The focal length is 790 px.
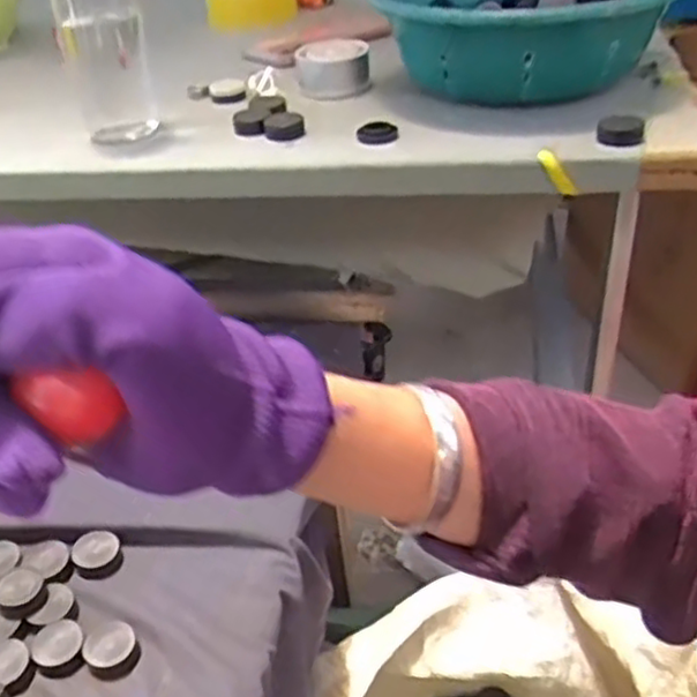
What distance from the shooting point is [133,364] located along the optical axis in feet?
0.695

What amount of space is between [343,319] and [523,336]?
0.832 metres

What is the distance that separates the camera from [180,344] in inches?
8.60

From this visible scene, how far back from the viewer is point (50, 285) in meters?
0.207

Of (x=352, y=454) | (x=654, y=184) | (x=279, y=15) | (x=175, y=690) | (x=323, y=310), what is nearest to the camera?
(x=352, y=454)

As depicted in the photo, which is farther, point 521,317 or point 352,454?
point 521,317

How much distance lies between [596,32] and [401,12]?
15.6 centimetres

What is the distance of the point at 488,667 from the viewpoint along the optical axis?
66.0cm

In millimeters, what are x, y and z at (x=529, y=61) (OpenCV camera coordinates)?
(138, -218, 630)

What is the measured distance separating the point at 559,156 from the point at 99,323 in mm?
472

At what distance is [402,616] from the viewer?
0.668 m

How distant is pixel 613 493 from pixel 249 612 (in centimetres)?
27.5

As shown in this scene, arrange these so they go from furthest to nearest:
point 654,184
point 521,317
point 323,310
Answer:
point 521,317
point 323,310
point 654,184

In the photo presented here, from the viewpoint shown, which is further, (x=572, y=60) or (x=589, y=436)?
(x=572, y=60)

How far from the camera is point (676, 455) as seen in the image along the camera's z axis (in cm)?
32.7

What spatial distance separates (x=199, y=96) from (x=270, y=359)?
59.4 centimetres

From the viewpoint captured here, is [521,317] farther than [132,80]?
Yes

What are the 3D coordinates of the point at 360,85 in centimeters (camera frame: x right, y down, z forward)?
(1.0, -23.9, 74.7)

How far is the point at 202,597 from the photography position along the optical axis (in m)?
0.511

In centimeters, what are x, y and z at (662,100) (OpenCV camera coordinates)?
(25.1, -19.6, 66.0)

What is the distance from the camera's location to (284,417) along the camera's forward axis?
256mm

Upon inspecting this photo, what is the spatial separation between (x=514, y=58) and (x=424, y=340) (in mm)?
914

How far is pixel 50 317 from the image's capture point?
20.2 centimetres
